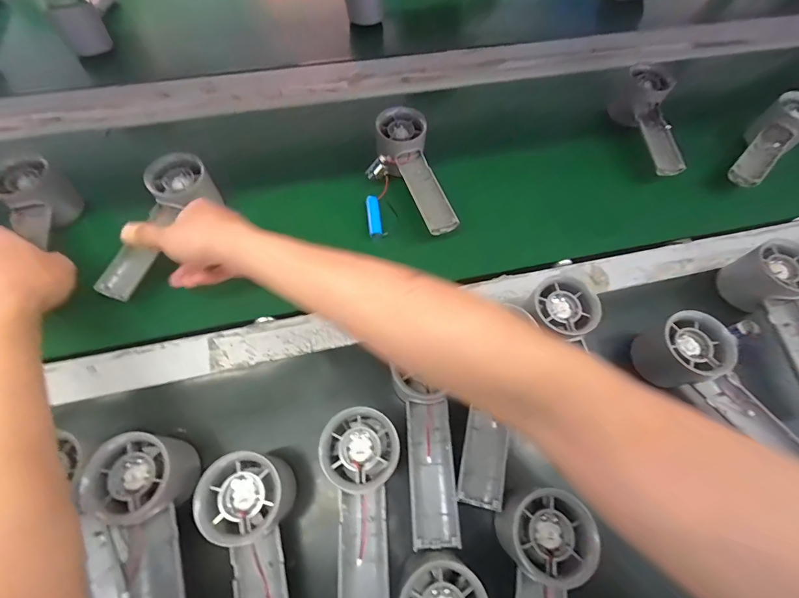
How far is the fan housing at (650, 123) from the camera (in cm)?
46.9
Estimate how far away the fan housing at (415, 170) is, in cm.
41.8
